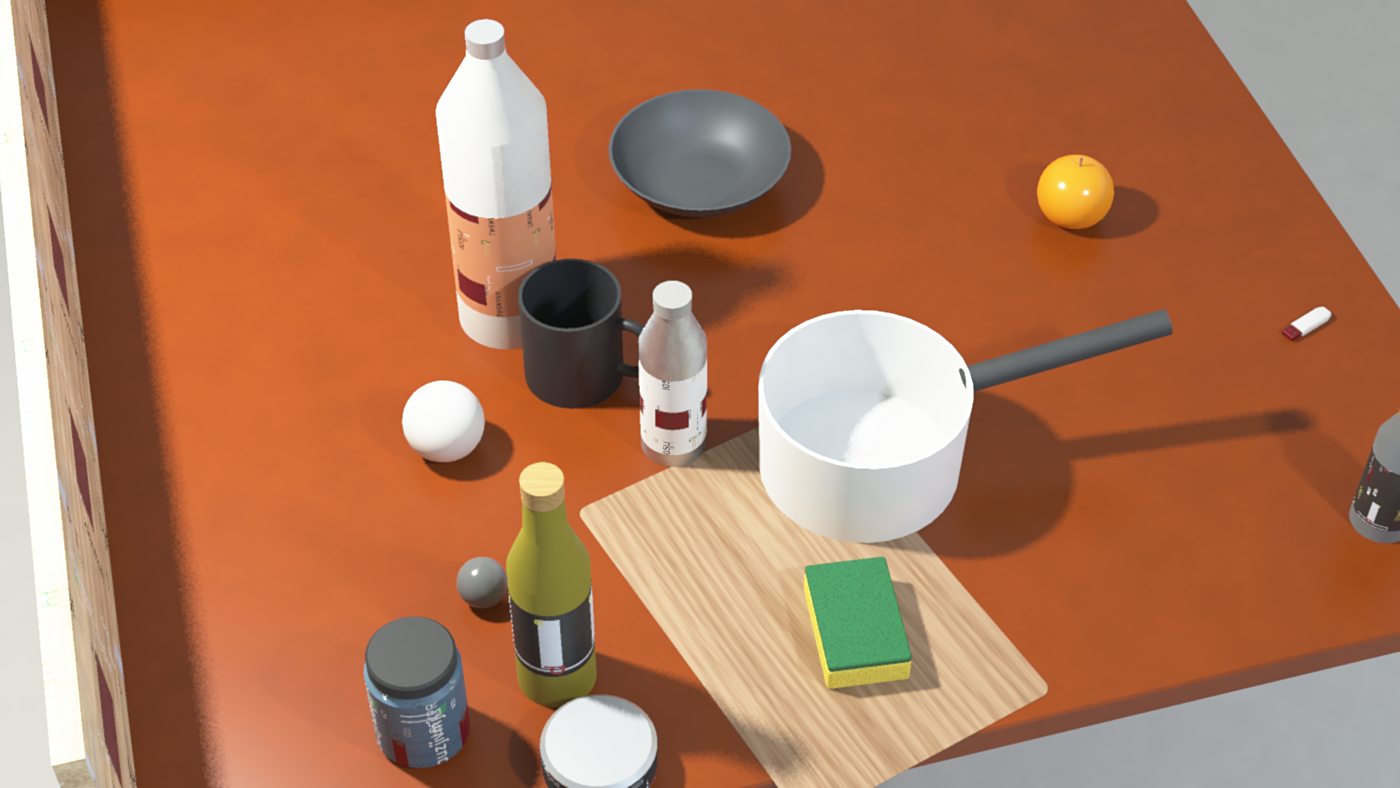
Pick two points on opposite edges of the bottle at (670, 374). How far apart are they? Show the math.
Actual size: about 5.3 cm
Opposite edges: (639, 374), (706, 374)
Size in the image = 706 - 639 = 67 px
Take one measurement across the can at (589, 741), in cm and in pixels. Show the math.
Actual size: about 8.4 cm
Opposite edges: (540, 741), (656, 741)
Size in the image = 656 - 540 = 116 px
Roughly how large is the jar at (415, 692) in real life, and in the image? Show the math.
Actual size: about 11.5 cm
Opposite edges: (405, 617), (426, 766)
Size in the image = sqrt((426 - 405)^2 + (766 - 617)^2) = 150 px
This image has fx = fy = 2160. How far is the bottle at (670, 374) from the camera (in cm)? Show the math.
Depth = focal length * actual size / size in the image = 2160 * 5.3 / 67 = 170.9 cm
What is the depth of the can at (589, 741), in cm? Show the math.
Depth = focal length * actual size / size in the image = 2160 * 8.4 / 116 = 156.4 cm
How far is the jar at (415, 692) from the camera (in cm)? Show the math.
Depth = focal length * actual size / size in the image = 2160 * 11.5 / 150 = 165.6 cm
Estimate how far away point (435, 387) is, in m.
1.754
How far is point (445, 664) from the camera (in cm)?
152.6
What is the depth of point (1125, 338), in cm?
172.6
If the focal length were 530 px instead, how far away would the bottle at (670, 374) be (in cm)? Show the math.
Depth = focal length * actual size / size in the image = 530 * 5.3 / 67 = 41.9 cm
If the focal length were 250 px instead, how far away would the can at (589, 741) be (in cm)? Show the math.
Depth = focal length * actual size / size in the image = 250 * 8.4 / 116 = 18.1 cm
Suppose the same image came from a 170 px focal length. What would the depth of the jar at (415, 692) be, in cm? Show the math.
Depth = focal length * actual size / size in the image = 170 * 11.5 / 150 = 13.0 cm
